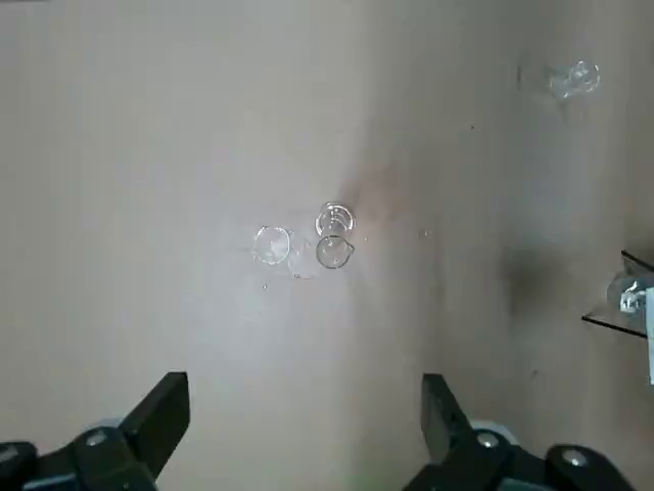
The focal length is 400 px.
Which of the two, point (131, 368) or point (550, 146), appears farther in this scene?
point (131, 368)

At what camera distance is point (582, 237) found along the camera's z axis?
589mm

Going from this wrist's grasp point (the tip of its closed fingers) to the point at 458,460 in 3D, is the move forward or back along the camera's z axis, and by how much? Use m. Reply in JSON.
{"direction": "back", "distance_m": 0.067}

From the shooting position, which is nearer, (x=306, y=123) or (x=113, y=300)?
(x=306, y=123)

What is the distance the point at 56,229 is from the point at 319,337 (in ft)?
1.402

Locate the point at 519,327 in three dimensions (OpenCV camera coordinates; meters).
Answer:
(0.297, 0.119, 0.615)

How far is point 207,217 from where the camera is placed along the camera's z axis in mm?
585

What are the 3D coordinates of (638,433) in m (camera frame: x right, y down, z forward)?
(0.508, 0.299, 0.646)

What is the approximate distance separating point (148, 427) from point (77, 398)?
0.666 metres

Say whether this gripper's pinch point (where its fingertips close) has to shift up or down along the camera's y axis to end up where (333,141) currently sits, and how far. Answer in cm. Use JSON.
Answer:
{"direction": "up", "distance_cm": 20.6}

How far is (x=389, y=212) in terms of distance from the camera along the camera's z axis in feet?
1.912

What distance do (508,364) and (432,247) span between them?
23.0cm

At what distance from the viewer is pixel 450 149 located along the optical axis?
56.6cm

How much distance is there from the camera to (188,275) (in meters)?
0.601

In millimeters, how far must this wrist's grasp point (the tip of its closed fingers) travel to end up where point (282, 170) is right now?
452

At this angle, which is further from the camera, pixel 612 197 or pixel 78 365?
pixel 78 365

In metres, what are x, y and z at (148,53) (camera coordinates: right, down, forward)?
(-0.249, -0.273, 0.544)

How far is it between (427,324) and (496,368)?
135mm

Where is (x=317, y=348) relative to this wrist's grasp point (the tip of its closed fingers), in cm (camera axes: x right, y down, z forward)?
(-1.0, 10.1, 46.6)

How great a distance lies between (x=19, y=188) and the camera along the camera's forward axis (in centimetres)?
57.7

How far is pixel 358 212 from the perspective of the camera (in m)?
0.583

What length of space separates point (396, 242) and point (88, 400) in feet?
1.829

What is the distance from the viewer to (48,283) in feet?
1.981

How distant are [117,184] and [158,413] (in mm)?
547

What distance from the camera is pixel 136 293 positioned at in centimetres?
60.7
